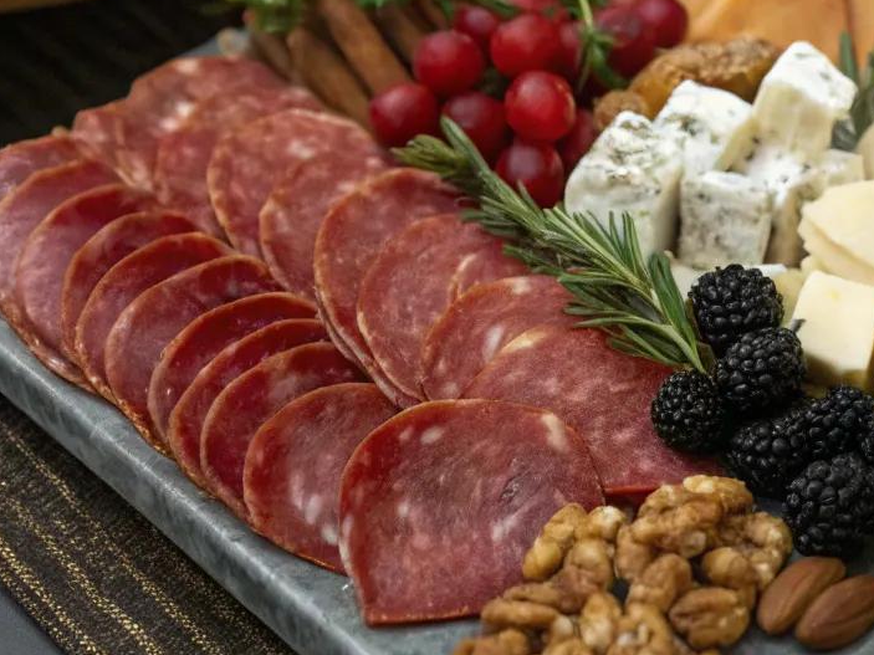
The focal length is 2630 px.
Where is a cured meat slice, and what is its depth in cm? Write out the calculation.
Position in the image: (455, 505)
Edge pixels: (352, 577), (567, 424)
Span in pixels = √((567 - 352)² + (577 - 424)²) = 264 px
Actual span ≈ 6.1 cm
Distance = focal length · actual span / span in pixels = 2630 · 6.1 / 264 = 60.8 cm
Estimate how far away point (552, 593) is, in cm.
59.2
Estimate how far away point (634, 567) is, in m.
0.595
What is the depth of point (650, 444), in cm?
63.2
